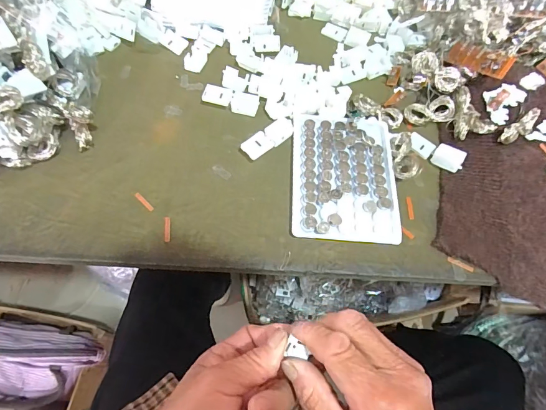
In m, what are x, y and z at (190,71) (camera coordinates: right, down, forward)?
(-0.088, -0.141, 0.373)

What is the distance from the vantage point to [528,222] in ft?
1.062

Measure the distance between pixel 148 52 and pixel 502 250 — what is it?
393mm

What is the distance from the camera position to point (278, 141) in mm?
340

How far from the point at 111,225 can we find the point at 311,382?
0.649 ft

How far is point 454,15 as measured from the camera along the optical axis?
38.2cm

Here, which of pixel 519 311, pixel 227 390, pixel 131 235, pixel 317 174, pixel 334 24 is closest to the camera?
pixel 227 390

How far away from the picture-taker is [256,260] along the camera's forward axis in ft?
0.962

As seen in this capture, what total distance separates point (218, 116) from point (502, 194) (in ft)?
0.912

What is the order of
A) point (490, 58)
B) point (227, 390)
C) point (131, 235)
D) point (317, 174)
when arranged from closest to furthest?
point (227, 390)
point (131, 235)
point (317, 174)
point (490, 58)

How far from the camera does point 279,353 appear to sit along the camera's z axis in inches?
9.42

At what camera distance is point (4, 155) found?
292 millimetres

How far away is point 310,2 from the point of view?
42.4cm

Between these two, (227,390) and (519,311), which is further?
(519,311)

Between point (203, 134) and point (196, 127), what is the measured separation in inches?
0.43

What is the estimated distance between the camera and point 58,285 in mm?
938

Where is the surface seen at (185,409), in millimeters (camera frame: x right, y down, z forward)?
(-51, 119, 205)

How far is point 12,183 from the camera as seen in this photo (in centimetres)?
30.5

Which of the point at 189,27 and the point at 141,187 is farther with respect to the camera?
the point at 189,27

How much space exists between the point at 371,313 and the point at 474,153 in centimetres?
43.1

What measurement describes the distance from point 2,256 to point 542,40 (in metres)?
0.580

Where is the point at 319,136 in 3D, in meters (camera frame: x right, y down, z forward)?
(0.045, -0.066, 0.344)

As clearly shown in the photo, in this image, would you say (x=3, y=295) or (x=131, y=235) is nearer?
(x=131, y=235)
